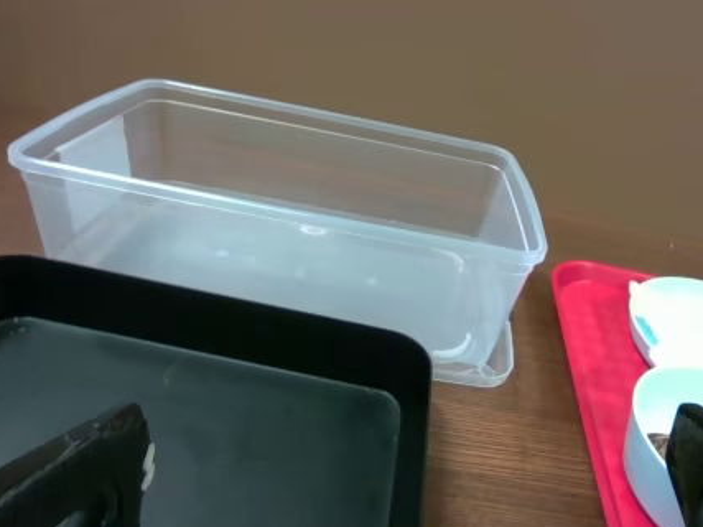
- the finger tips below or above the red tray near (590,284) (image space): below
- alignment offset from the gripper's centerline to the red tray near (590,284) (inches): 6.4 right / 7.0 down
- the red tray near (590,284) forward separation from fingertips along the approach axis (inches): 13.9
